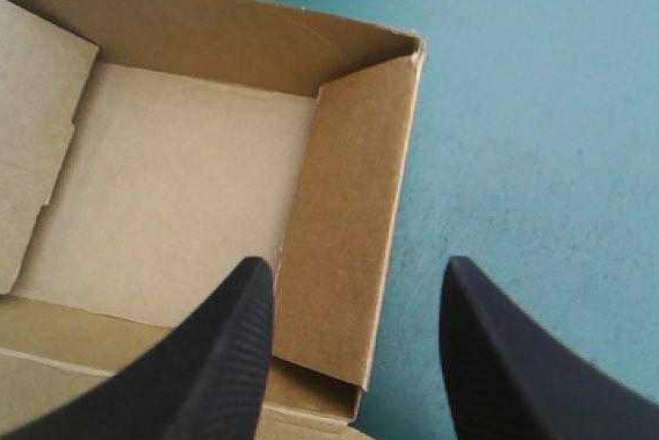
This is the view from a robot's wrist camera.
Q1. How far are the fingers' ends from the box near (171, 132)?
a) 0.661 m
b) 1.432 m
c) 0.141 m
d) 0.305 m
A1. d) 0.305 m

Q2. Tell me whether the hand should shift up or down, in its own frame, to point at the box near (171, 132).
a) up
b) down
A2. b) down

